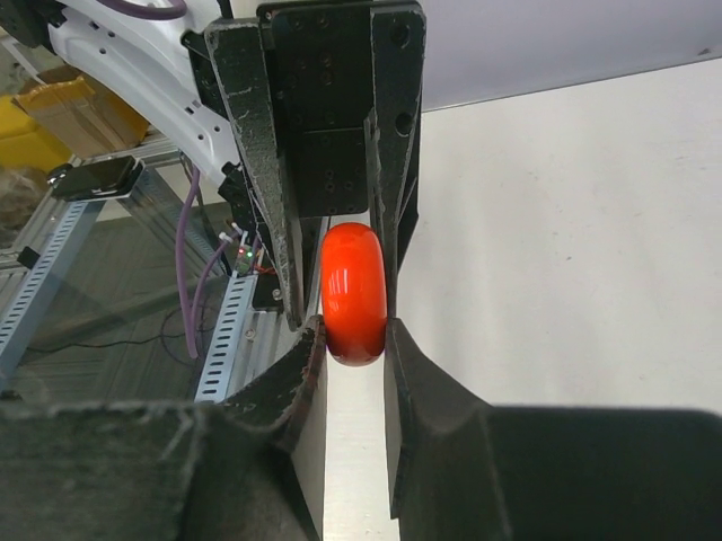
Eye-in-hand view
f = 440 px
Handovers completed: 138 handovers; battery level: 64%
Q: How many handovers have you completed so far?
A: 138 handovers
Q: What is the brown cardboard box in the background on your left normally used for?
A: Storing or shipping things
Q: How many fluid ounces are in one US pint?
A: 16 fluid ounces
Q: Measure the straight-line distance from the closed red charging case seen at <355, 293> to the point at <309, 130>. Roughly is fine.
A: about 10 centimetres
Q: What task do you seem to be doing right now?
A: A glossy orange-red object is being passed between two grippers.
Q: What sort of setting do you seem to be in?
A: A robotics lab or workshop
